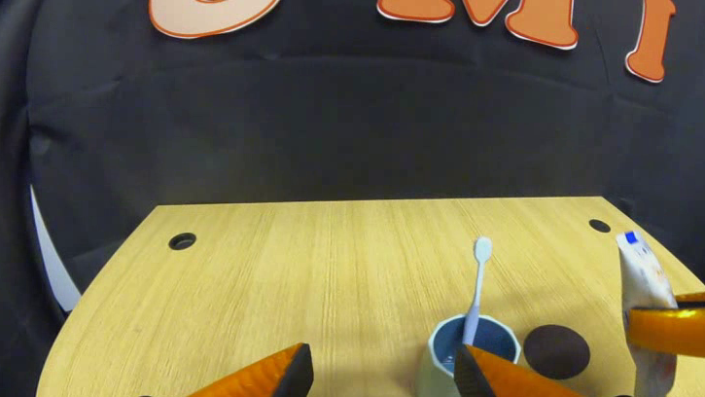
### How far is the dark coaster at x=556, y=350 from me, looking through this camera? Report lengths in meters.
0.275 m

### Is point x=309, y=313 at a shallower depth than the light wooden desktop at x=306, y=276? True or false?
true

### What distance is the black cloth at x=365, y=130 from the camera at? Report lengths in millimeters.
514 mm

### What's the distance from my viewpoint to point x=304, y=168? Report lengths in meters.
0.551 m

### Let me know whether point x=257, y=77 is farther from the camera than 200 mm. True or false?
true

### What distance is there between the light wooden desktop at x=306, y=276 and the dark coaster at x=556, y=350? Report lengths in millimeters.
355 mm

